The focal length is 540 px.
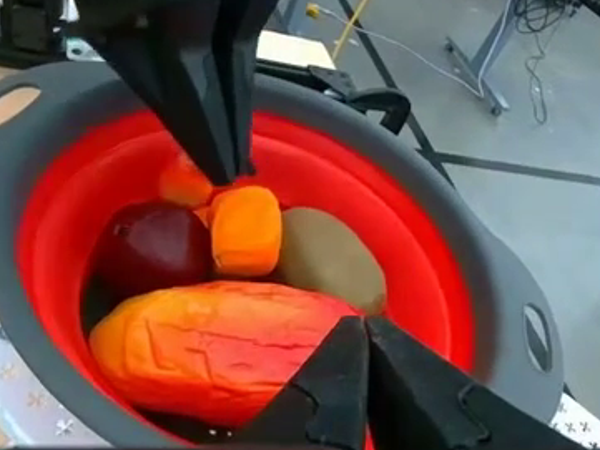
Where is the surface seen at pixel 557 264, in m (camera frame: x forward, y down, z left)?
(2.204, 0.167, -1.077)

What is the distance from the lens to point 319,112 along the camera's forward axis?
27.6cm

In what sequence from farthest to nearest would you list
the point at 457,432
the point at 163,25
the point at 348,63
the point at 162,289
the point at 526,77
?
the point at 526,77
the point at 348,63
the point at 162,289
the point at 163,25
the point at 457,432

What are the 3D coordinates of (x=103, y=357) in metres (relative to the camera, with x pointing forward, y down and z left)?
(0.193, 0.048, 0.071)

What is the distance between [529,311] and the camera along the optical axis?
0.729ft

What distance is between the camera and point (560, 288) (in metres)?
2.109

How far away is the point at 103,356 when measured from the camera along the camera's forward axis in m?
0.193

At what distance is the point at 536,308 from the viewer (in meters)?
0.224

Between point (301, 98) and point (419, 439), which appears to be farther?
point (301, 98)

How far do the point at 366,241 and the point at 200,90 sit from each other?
0.121 m

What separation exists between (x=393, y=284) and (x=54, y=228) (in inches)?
6.02

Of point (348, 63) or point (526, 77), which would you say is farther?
point (526, 77)

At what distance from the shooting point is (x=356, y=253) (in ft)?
0.825

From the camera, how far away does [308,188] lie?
287 millimetres

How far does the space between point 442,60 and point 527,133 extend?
26.45 inches

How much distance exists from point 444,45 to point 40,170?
348.3 centimetres

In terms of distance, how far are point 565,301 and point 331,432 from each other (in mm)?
2272

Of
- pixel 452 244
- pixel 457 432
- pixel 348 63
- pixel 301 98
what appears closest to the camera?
pixel 457 432

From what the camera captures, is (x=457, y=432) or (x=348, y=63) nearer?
(x=457, y=432)

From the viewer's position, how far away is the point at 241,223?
227mm

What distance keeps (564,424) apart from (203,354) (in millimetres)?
221

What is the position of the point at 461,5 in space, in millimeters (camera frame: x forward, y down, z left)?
(3950, -1607, -1185)

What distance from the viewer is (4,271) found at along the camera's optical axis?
15.1 cm
